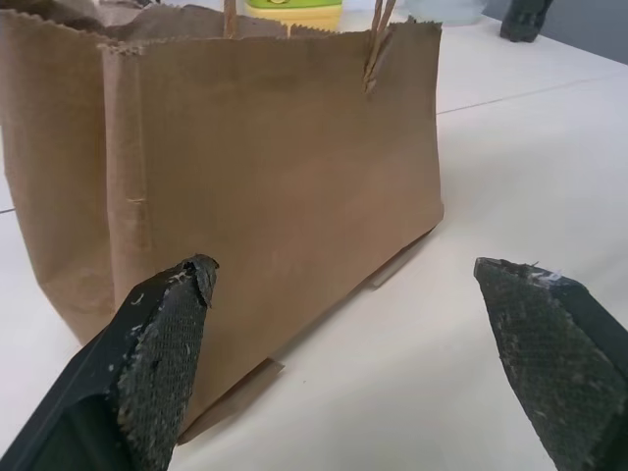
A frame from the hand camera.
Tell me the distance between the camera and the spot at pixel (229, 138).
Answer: Approximately 12.7 cm.
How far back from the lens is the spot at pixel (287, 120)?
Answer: Approximately 14.6 cm.
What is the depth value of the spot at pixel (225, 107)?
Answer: Approximately 12.3 cm.
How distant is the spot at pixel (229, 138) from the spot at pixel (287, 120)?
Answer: Approximately 2.9 cm.
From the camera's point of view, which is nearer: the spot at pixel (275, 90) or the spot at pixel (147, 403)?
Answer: The spot at pixel (147, 403).
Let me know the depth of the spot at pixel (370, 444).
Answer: Approximately 16.8 cm.
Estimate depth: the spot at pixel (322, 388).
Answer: Approximately 18.7 cm.
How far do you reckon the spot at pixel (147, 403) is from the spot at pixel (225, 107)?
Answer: Approximately 9.1 cm.
